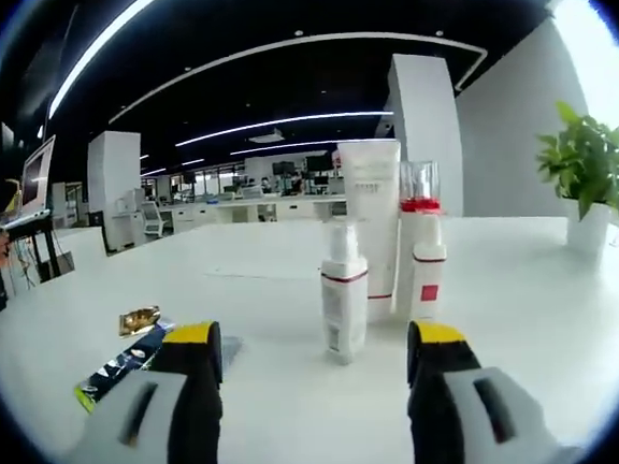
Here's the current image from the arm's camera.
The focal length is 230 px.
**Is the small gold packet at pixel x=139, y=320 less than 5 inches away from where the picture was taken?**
No

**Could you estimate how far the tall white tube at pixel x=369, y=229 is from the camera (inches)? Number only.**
8.1

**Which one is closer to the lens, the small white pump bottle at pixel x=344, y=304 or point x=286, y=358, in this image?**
small white pump bottle at pixel x=344, y=304

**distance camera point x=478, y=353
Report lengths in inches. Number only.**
5.5

